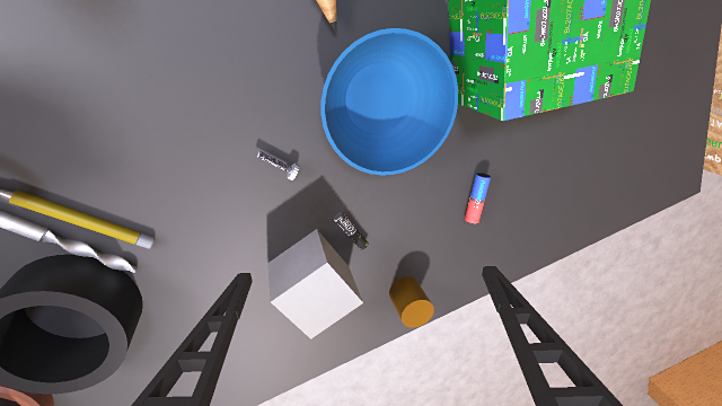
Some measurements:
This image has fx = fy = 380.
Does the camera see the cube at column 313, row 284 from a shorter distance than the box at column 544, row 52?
No
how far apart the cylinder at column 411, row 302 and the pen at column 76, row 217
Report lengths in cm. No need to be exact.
29 centimetres
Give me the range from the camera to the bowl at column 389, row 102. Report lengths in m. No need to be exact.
0.32 metres
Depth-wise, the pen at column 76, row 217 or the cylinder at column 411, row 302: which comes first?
The pen
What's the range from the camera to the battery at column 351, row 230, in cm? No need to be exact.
35 centimetres
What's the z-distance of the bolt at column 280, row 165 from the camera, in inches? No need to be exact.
12 inches
